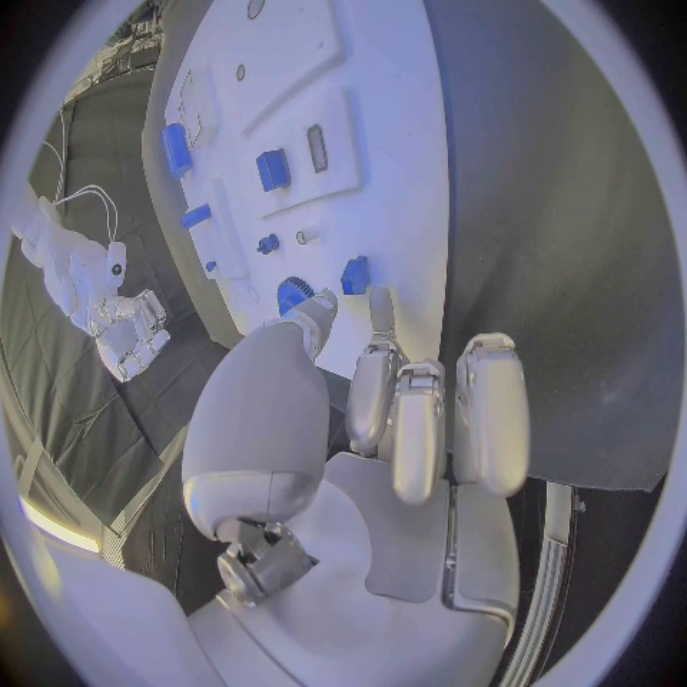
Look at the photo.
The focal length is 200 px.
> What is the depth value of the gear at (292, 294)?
About 7.5 in.
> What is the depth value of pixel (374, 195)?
About 4.2 in.
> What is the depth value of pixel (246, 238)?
About 7.9 in.
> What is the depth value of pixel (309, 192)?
About 4.8 in.
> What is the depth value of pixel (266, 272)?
About 8.5 in.
